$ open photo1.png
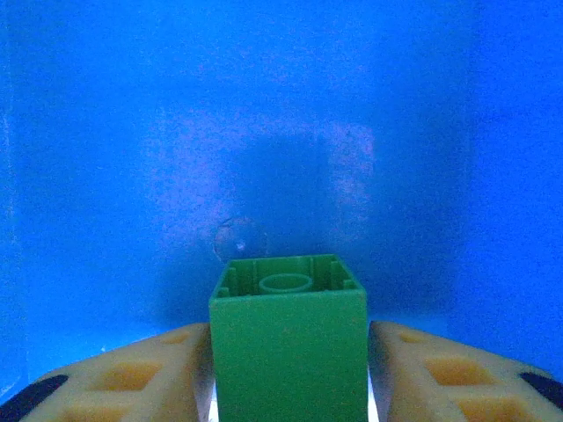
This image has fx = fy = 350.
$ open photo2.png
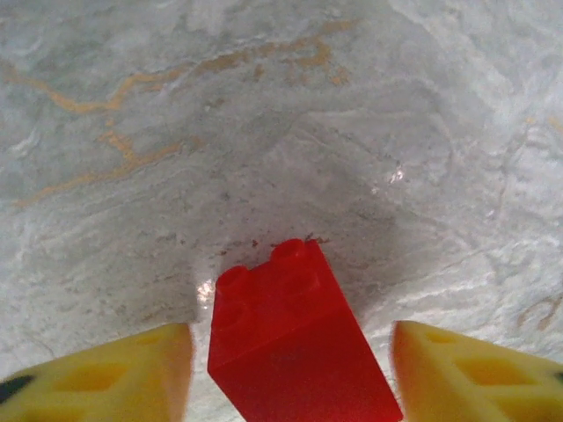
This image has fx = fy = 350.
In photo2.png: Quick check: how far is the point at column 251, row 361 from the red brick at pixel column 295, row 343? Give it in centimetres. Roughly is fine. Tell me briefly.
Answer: 1 cm or so.
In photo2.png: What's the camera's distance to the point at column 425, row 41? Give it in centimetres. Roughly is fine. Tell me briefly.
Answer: The point at column 425, row 41 sits about 8 cm away.
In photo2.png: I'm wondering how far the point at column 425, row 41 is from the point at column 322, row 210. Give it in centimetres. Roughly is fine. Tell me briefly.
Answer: Looks like 5 cm.
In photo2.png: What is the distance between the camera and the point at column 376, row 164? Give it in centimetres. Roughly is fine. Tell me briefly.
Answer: I'd say 9 cm.
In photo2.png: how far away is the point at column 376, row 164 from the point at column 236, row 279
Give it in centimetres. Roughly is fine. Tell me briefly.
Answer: Straight line: 5 cm.
